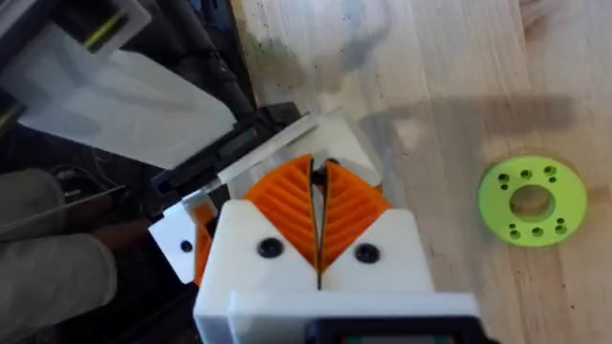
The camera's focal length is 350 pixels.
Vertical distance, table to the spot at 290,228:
277 mm
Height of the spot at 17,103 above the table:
289 mm
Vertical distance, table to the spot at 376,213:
257 mm
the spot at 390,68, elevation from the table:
0 mm
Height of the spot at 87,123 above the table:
264 mm
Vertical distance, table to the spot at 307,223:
273 mm
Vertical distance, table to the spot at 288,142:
194 mm
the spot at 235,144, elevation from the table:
202 mm
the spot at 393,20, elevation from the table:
0 mm
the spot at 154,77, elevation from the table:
245 mm
